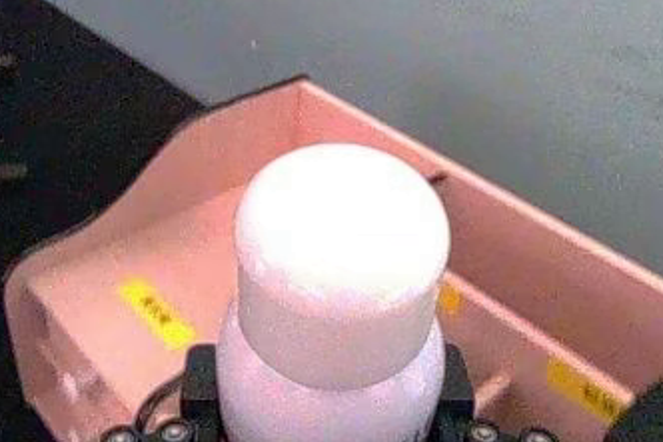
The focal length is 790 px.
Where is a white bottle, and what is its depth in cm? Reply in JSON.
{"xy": [328, 351], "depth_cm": 11.6}
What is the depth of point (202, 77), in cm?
69.9
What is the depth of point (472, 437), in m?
0.138
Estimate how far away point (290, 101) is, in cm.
44.5
